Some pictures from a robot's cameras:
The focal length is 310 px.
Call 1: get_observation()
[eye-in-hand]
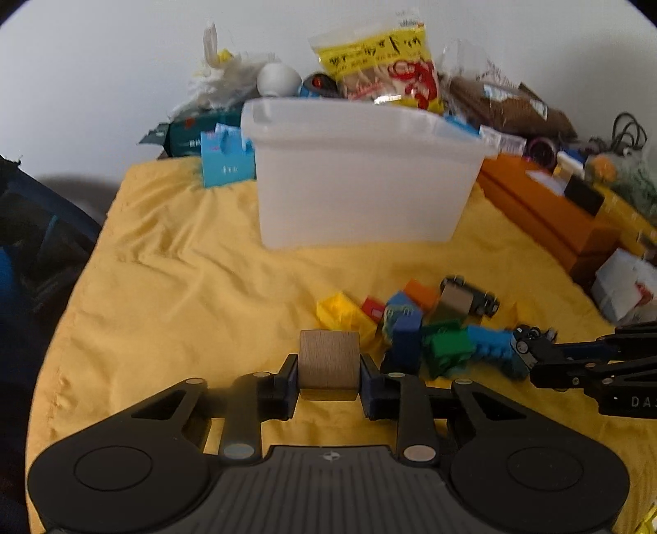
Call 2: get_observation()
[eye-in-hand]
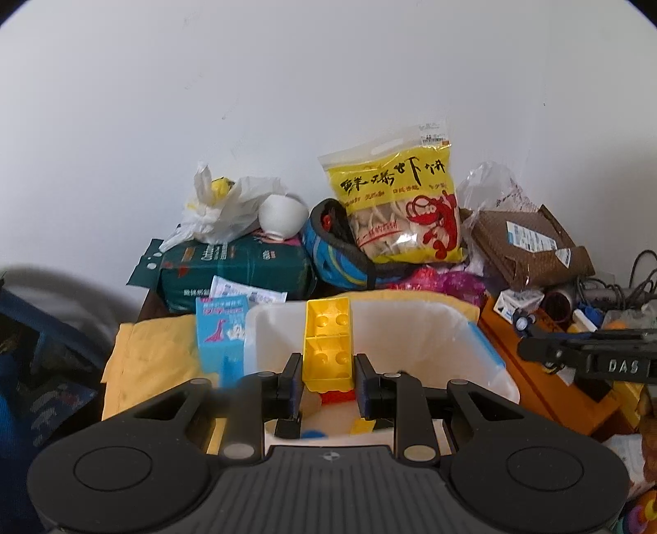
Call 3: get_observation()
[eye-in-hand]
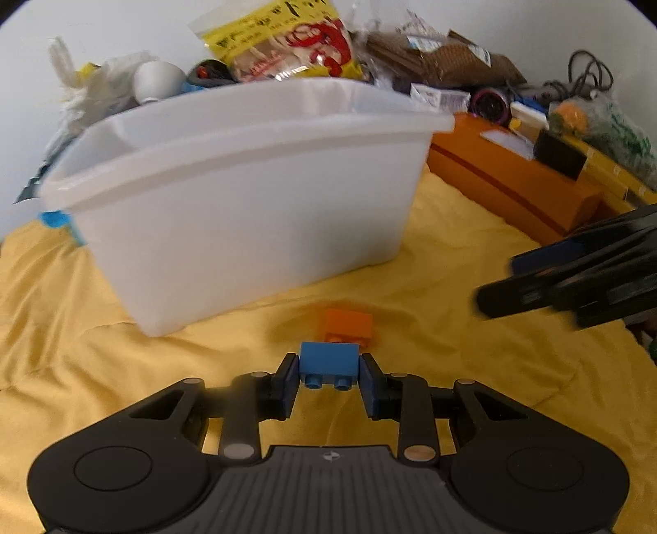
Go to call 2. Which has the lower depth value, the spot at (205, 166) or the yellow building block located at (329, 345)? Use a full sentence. In the comparison between the spot at (205, 166) and the yellow building block located at (329, 345), the closer to the camera is the yellow building block located at (329, 345).
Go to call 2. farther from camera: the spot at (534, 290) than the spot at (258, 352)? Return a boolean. true
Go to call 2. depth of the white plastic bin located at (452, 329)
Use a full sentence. The white plastic bin located at (452, 329) is at a depth of 0.394 meters.
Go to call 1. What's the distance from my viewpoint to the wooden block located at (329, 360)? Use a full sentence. Measured from the camera, the wooden block located at (329, 360) is 0.141 meters away.
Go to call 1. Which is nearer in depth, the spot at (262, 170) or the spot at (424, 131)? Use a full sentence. Weighing the spot at (262, 170) against the spot at (424, 131) for camera distance, the nearer is the spot at (262, 170).
